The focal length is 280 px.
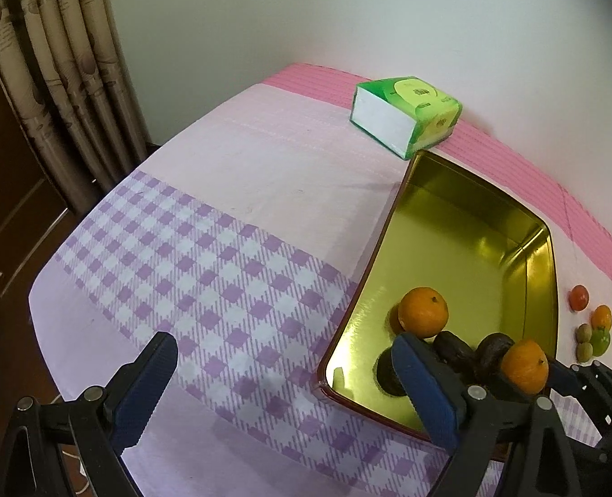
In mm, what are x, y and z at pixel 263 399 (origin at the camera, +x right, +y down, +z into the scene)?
(-27, 100, 163)

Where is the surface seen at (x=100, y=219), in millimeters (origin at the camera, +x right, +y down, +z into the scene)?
(-212, -32, 230)

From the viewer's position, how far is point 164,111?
2.565 feet

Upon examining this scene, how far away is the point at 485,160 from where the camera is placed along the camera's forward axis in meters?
0.345

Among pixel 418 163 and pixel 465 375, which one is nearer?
pixel 465 375

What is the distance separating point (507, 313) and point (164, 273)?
0.314m

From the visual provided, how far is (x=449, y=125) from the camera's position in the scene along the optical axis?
0.326 meters

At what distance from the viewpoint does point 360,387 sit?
0.172 metres

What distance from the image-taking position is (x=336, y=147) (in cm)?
31.0

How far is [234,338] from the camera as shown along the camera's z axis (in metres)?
0.184

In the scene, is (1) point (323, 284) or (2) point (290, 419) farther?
(1) point (323, 284)

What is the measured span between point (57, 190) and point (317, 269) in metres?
1.027

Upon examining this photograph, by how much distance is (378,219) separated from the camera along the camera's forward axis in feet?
0.836

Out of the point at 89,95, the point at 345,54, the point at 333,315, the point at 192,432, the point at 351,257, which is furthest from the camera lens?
the point at 89,95

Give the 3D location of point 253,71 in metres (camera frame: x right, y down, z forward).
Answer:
(-0.112, -0.410, 0.539)

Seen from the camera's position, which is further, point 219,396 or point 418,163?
point 418,163

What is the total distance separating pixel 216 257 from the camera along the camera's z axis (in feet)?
0.717

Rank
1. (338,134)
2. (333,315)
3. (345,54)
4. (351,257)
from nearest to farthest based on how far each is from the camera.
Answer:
(333,315)
(351,257)
(338,134)
(345,54)

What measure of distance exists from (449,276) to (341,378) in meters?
0.133

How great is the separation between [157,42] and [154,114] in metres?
0.319

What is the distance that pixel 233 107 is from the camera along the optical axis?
351 mm

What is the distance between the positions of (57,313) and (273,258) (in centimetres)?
21.2

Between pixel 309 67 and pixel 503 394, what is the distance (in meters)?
0.557
